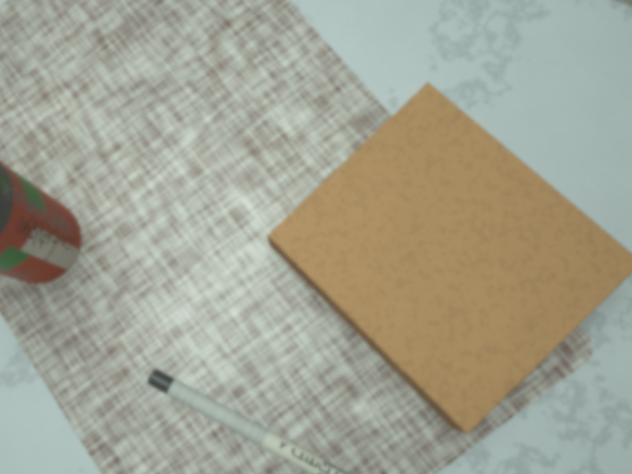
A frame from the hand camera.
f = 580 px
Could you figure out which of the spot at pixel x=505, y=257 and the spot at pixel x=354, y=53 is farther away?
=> the spot at pixel x=354, y=53
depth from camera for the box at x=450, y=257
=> 12.4 inches
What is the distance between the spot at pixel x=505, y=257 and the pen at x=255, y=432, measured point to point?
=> 6.3 inches
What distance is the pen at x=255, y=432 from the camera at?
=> 12.2 inches
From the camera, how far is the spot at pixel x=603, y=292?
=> 12.4 inches
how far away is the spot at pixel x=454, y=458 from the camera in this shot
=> 12.6 inches
